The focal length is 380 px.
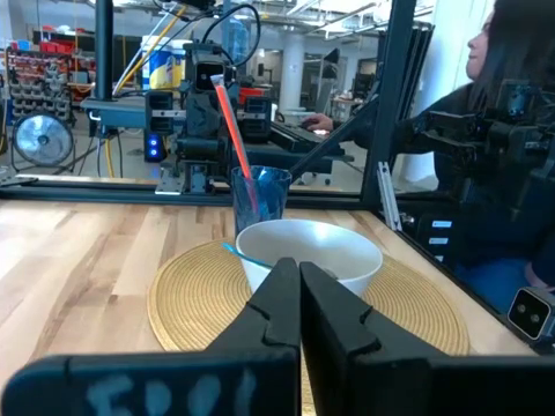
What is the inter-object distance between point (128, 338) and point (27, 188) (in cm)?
35.4

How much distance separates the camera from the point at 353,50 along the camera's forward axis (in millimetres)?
3254

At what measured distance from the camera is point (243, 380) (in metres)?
0.035

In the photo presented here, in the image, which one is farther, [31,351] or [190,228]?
[190,228]

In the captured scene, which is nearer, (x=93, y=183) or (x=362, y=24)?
(x=93, y=183)

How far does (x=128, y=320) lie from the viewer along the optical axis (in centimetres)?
31.3

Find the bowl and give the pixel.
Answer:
[312,254]

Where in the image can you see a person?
(538, 52)

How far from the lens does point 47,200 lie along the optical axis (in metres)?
0.512

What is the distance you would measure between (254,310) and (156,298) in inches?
11.64

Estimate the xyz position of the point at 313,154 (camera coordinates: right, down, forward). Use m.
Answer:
(0.062, -0.092, 0.648)

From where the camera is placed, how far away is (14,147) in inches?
117.08

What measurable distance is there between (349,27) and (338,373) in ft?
11.879

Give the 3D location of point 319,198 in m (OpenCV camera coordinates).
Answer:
(0.072, -0.017, 0.649)

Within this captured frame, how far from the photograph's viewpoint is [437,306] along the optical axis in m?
0.381

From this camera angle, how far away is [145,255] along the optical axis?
1.318 ft

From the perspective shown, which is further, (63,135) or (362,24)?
(362,24)

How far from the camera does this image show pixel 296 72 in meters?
3.247

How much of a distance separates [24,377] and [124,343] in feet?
0.937
